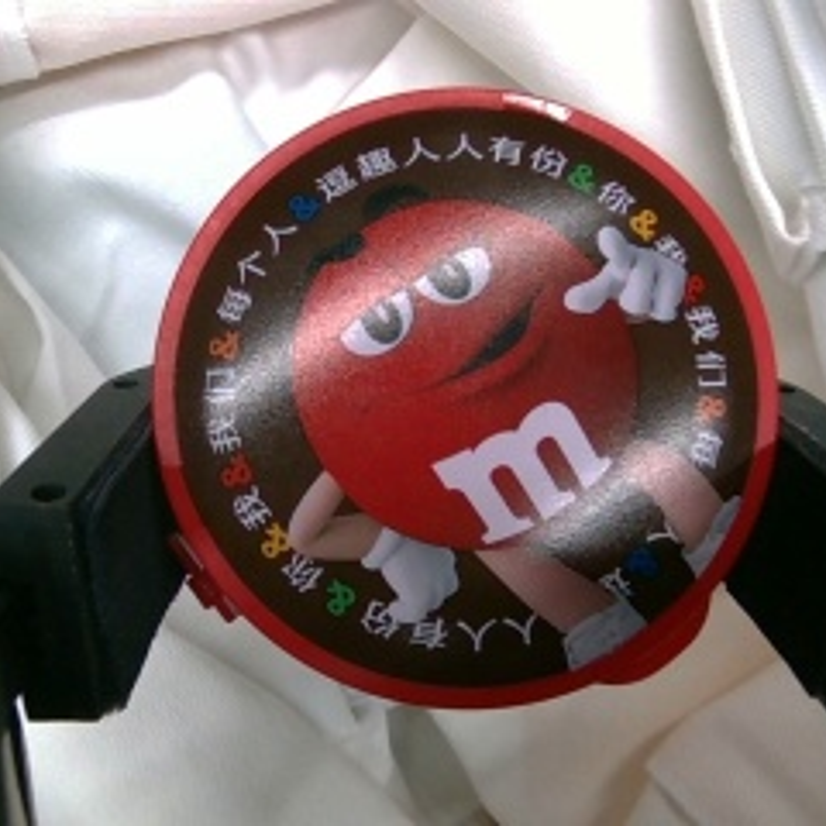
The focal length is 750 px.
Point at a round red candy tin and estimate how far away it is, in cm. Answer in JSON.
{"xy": [462, 373], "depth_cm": 8.3}
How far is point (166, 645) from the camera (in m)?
0.132
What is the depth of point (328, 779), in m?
0.133
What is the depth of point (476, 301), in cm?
8.3
